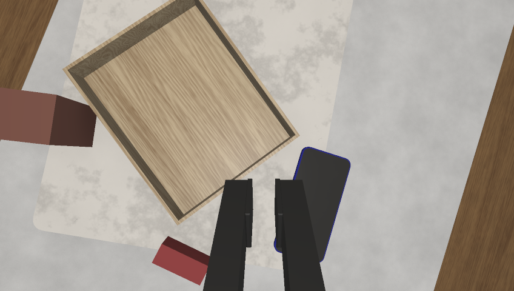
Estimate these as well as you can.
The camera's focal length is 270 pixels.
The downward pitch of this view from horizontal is 85 deg.
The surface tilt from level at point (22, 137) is 0 deg.
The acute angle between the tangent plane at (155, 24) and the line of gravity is 0 deg.
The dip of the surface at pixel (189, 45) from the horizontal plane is 0 deg.
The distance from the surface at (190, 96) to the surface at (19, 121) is 19 cm.
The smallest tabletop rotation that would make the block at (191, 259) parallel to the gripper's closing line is 27 deg.
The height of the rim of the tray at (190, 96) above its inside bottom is 4 cm.
